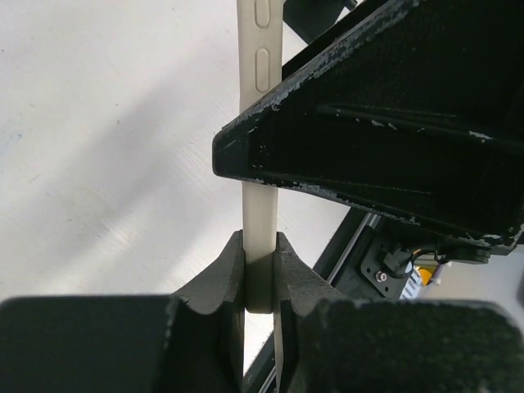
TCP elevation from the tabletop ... 18.2 centimetres
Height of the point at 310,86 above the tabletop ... 25.2 centimetres
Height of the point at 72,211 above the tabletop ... 0.0 centimetres
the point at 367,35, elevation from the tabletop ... 26.6 centimetres
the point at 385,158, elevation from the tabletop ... 25.4 centimetres
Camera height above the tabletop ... 31.6 centimetres
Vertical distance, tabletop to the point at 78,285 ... 0.0 centimetres
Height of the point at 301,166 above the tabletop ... 23.9 centimetres
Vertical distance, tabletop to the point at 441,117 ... 26.8 centimetres
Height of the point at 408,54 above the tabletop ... 27.0 centimetres
